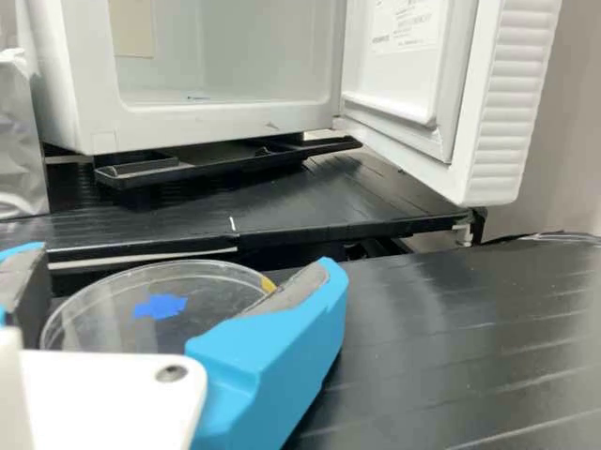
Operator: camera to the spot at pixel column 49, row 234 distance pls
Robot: Approx. 280 mm.
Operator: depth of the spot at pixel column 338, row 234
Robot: Approx. 304 mm.
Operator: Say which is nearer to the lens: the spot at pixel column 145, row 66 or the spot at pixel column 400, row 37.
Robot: The spot at pixel column 400, row 37.
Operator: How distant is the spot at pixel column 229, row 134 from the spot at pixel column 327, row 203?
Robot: Approx. 138 mm.
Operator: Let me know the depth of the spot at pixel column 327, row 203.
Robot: Approx. 348 mm.
